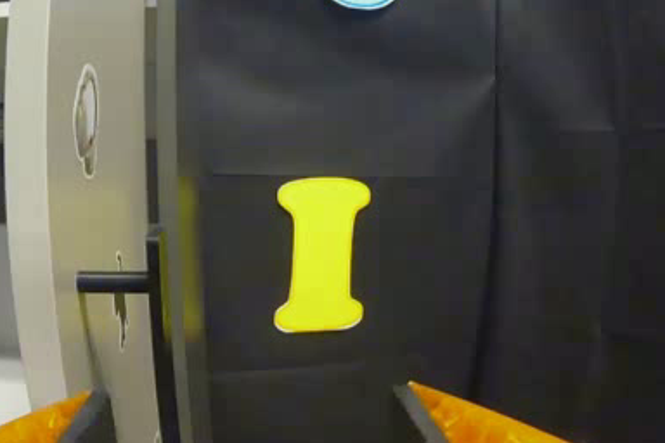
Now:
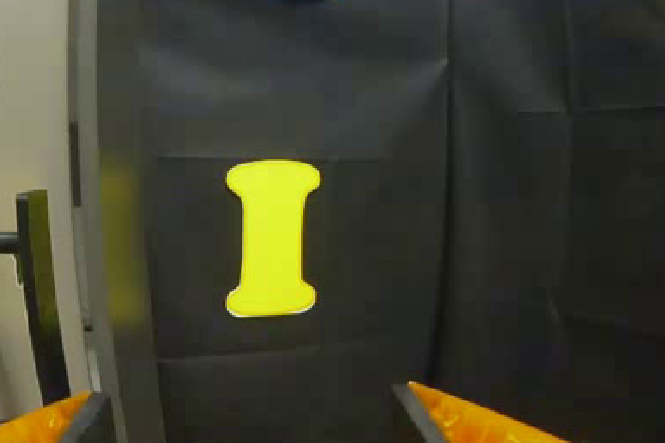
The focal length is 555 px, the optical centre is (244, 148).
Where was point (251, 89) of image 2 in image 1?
[304, 104]
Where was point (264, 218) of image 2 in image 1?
[314, 235]
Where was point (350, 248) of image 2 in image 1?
[398, 264]
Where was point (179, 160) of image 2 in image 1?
[232, 176]
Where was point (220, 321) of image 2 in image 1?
[270, 336]
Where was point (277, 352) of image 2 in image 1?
[325, 366]
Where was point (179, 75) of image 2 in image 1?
[231, 90]
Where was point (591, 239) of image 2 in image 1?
[636, 256]
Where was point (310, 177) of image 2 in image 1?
[361, 194]
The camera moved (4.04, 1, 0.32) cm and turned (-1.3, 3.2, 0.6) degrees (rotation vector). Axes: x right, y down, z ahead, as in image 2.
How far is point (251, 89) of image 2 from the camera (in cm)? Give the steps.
In image 1: (304, 104)
Lens distortion: too large to triangulate
Depth ~ 110.0 cm
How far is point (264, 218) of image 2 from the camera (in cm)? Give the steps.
In image 1: (314, 235)
Lens distortion: too large to triangulate
Depth ~ 109.8 cm
